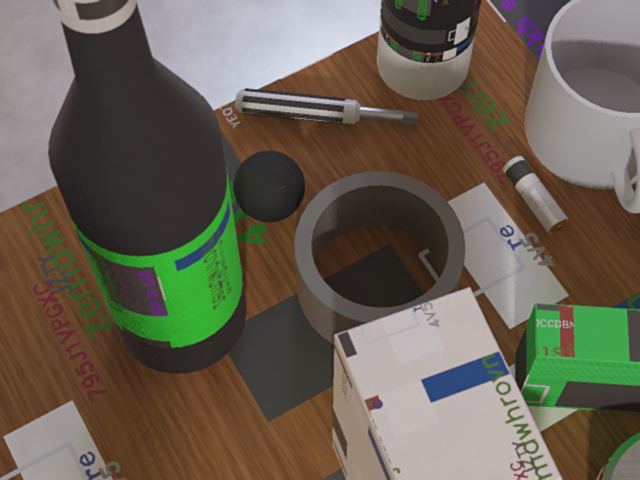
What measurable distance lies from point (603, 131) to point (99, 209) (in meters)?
0.307

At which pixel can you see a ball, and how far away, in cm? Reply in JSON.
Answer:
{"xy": [269, 186], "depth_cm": 66.8}

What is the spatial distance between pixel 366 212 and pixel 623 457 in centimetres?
20.2

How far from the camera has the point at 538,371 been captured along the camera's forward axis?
1.973 feet

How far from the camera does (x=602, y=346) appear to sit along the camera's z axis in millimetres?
586

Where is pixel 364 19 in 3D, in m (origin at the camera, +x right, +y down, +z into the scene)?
(0.068, -0.335, 1.765)

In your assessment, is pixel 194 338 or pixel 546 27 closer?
pixel 194 338

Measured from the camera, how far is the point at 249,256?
693mm

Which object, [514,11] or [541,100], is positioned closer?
[541,100]

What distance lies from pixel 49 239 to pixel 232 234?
0.170 metres

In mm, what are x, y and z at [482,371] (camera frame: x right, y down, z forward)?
(69, 55, 490)

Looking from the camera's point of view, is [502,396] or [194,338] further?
[194,338]

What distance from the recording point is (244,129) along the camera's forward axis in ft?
2.406

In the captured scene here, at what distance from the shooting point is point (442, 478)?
469mm

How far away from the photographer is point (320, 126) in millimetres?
734

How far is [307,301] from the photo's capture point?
65.0 cm

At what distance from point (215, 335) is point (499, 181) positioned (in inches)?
8.15

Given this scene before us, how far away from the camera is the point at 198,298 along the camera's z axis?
1.905 ft
